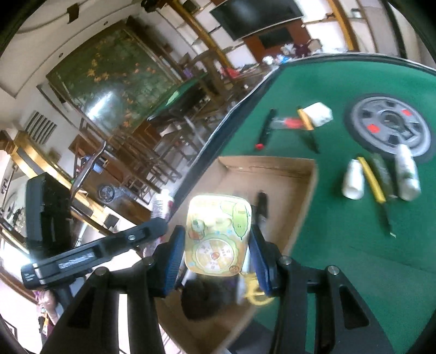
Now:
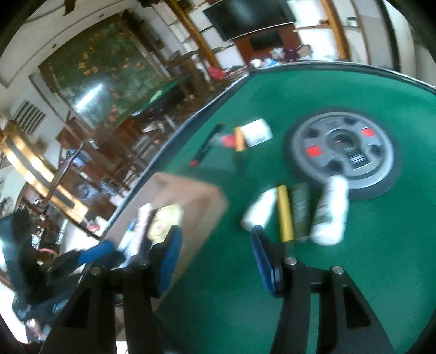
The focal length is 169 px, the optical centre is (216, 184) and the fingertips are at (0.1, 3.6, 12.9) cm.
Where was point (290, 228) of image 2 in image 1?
[380, 190]
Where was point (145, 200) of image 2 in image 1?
[207, 188]
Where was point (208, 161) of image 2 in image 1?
[274, 143]
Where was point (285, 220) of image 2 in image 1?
[375, 184]
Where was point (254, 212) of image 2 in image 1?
[351, 179]
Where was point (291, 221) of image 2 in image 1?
[379, 185]
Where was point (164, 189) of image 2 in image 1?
[228, 174]
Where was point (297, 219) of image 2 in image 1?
[383, 182]
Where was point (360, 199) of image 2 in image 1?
[420, 164]
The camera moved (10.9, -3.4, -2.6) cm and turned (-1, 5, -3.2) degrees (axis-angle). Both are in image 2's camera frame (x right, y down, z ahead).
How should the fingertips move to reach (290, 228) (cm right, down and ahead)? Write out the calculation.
Same point in image 1: (380, 190)
Lens distortion: too large to triangulate
Estimated depth ~ 17.9 cm
Right of the camera ~ 8.7 cm
Down from the camera ~ 5.1 cm
From the fingertips = (right, down, depth) - fingertips = (8.7, 5.1, 17.9) - (0.1, 3.6, 12.9) = (8.6, 1.5, 5.0) cm
Between the fingers? no
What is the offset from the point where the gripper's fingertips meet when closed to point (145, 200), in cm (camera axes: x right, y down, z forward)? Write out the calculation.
Same point in image 1: (207, 188)
Lens distortion: too large to triangulate
Estimated depth ~ 34.8 cm
Right of the camera ~ -15.4 cm
Down from the camera ~ 3.4 cm
From the fingertips = (right, down, depth) - fingertips = (-15.4, 3.4, 34.8) - (0.1, 3.6, 12.9) = (-15.5, -0.2, 21.9) cm
Between the fingers? no
